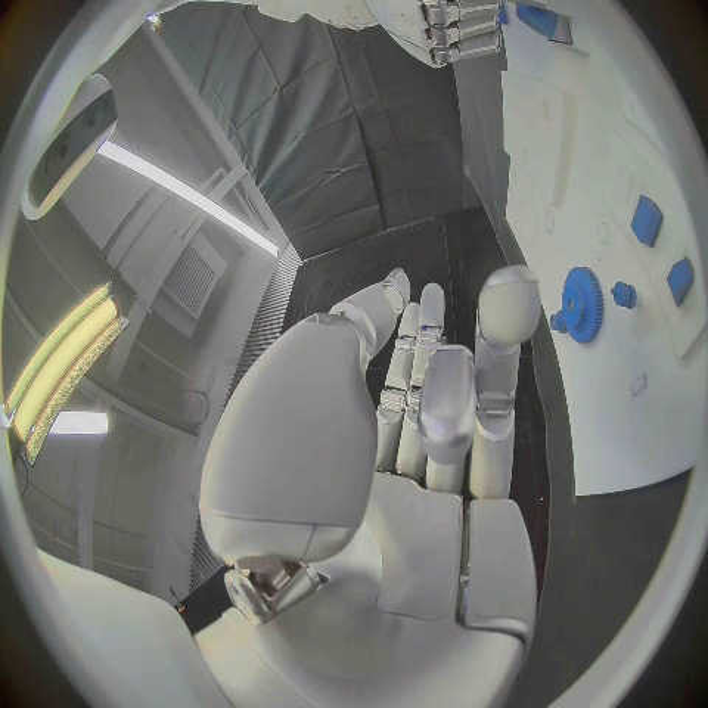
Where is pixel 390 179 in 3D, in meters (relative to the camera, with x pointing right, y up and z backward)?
(0.183, 0.787, -0.951)

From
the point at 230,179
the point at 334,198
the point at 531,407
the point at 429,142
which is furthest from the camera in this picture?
the point at 230,179

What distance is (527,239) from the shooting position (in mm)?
216

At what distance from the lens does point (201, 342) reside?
4.391 ft

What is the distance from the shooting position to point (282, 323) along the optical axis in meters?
1.260

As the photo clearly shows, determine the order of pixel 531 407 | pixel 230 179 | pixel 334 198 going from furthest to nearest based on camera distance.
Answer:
pixel 230 179 → pixel 334 198 → pixel 531 407

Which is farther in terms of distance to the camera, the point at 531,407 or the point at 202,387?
the point at 202,387

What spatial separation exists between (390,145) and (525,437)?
1.203 metres

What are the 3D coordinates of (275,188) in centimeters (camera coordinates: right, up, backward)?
(-50.7, 82.6, -101.7)

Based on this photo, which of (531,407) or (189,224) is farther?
(189,224)

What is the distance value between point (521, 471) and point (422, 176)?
3.880 ft

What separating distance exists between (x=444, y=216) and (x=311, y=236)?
87.6cm

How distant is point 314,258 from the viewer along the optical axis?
1420 millimetres

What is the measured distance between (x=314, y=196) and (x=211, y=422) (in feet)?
4.665

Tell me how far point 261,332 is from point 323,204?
81.8cm

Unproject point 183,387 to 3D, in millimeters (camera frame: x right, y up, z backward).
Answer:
(-1307, -193, -1171)

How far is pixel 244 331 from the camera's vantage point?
5.105ft

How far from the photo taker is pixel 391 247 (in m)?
1.105

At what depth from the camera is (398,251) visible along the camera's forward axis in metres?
1.060

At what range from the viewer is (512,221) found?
26.1 cm

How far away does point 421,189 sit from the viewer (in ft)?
3.166

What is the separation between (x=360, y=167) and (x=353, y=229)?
344 millimetres

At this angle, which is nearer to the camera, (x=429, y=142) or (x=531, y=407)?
(x=531, y=407)
